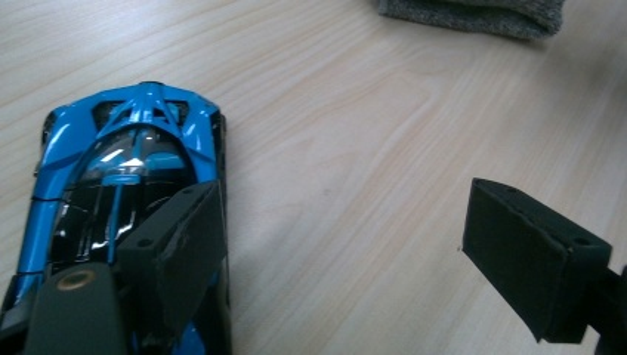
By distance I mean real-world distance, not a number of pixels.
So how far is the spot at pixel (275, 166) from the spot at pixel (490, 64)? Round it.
18 centimeters
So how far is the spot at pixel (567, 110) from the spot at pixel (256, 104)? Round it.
21 centimeters
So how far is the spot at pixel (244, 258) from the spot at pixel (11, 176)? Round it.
10 centimeters
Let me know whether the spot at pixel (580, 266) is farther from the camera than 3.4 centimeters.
yes
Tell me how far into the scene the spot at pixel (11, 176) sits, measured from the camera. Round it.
14 centimeters
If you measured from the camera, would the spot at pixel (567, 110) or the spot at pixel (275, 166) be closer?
the spot at pixel (275, 166)
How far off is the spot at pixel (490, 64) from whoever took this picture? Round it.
23 centimeters
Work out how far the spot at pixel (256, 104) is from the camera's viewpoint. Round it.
18 centimeters
